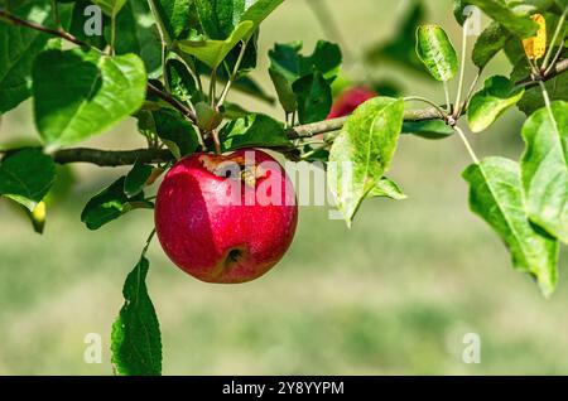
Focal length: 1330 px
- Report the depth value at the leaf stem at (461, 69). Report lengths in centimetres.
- 71.2 centimetres
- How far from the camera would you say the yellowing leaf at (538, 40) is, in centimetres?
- 67.6 centimetres
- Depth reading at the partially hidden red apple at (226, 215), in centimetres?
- 72.0 centimetres
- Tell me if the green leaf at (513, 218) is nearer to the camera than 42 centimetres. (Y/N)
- N
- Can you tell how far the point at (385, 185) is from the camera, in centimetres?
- 72.5 centimetres
